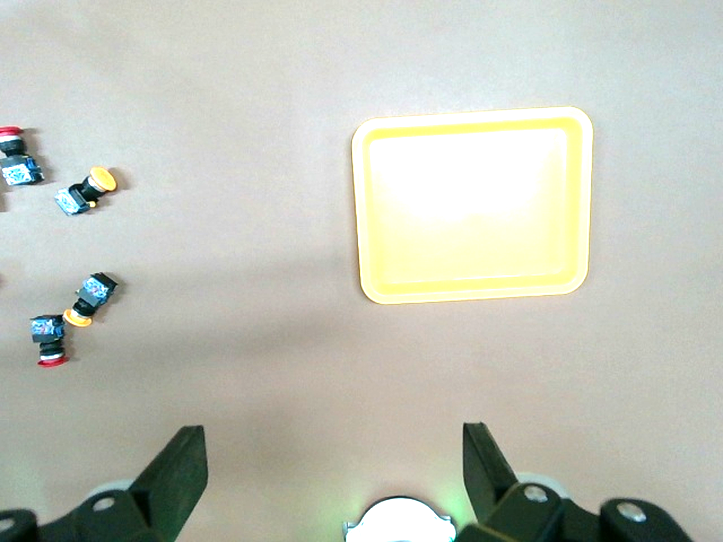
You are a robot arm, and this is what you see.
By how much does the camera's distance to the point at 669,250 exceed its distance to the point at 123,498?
55 cm.
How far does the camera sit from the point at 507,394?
71 cm.
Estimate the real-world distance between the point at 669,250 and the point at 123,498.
76 cm.
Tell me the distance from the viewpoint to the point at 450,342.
69 cm.
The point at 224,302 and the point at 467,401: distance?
42 cm.
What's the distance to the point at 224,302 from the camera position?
68 cm.
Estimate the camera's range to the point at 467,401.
71 cm.
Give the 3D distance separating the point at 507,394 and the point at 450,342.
13 cm.
